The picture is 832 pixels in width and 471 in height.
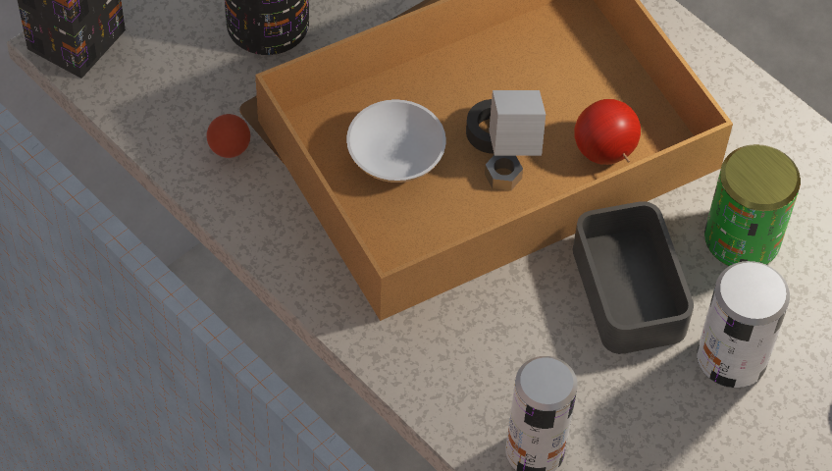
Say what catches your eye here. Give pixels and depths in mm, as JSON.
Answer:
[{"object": "ball", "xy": [228, 135], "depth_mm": 2003}, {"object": "can", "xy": [752, 205], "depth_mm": 1893}]

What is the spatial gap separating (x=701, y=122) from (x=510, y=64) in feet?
0.676

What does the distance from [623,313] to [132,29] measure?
0.586 m

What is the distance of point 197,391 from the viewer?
1491mm

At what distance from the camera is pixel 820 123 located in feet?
6.825

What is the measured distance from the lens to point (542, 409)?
5.730 feet

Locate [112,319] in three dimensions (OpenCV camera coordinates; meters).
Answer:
(-0.227, 0.063, 1.551)

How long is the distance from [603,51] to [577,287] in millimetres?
284

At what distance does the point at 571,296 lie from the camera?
196.1cm

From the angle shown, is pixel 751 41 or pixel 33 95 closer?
pixel 33 95

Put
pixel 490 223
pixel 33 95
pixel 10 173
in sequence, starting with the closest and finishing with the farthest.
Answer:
pixel 10 173, pixel 490 223, pixel 33 95

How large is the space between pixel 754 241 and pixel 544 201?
211mm

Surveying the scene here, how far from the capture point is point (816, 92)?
3.120 m

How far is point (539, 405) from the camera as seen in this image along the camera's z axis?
1.746 metres

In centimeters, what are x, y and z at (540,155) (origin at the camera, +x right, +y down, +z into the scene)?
(12.2, -7.9, 204.5)

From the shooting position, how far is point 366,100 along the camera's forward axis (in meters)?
2.075

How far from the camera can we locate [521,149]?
199.5cm

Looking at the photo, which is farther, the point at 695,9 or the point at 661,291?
the point at 695,9
